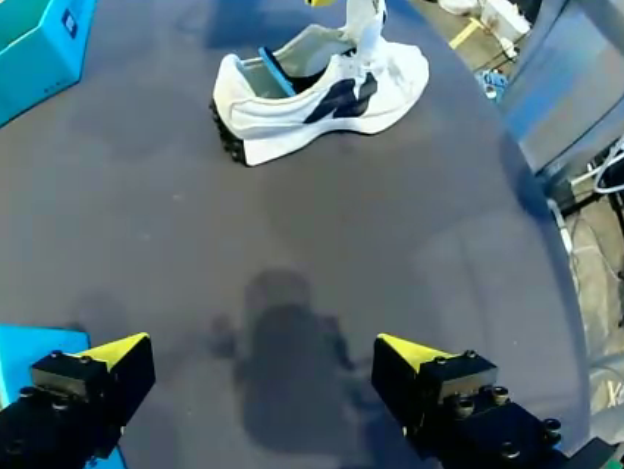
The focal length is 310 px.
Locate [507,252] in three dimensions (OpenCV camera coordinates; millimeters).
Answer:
(254, 25, 344)

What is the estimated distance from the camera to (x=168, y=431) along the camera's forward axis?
252mm

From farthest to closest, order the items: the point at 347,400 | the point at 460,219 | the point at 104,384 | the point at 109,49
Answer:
the point at 109,49 → the point at 460,219 → the point at 347,400 → the point at 104,384

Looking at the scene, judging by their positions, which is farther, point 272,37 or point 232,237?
point 272,37

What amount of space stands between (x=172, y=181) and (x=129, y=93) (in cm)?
18.1

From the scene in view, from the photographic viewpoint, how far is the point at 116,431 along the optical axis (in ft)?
0.199

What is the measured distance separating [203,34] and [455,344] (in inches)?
22.30

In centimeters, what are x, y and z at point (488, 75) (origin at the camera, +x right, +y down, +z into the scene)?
(73.4, -61.0, 98.1)

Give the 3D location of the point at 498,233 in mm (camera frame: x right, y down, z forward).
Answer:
(243, 1, 350)

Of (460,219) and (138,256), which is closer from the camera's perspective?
(138,256)

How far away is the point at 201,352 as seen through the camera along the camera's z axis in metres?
0.282

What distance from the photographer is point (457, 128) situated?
0.389 m

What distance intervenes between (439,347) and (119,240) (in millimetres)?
377

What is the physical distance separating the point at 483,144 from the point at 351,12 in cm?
25.8

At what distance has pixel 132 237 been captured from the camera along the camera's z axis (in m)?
0.306

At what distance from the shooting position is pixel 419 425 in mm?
71

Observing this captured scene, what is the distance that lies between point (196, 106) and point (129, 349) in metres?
0.364

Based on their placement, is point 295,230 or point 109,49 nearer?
point 295,230

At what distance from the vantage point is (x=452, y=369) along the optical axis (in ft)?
0.238

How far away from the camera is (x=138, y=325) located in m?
0.281

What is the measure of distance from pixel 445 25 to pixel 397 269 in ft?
6.918

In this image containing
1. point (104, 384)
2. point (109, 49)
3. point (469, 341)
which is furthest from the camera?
point (109, 49)

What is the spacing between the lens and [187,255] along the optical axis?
1.010 feet
